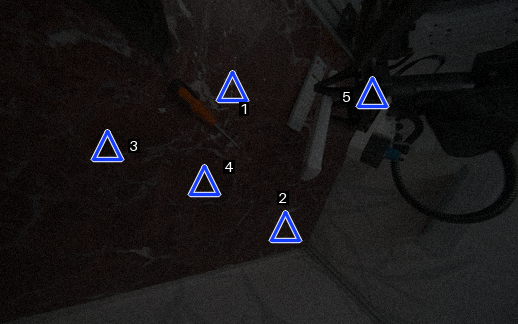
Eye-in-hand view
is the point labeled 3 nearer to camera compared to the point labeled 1 Yes.
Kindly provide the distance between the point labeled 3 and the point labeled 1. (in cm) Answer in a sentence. Measured in 3D, the distance from the point labeled 3 to the point labeled 1 is 24.1 cm.
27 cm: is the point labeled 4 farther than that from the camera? Yes.
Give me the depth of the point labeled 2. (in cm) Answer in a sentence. Measured from the camera, the point labeled 2 is 70.0 cm away.
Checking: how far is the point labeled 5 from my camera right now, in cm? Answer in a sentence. The point labeled 5 is at a depth of 26.7 cm.
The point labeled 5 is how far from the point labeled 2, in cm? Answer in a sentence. The point labeled 2 and the point labeled 5 are 55.1 cm apart.
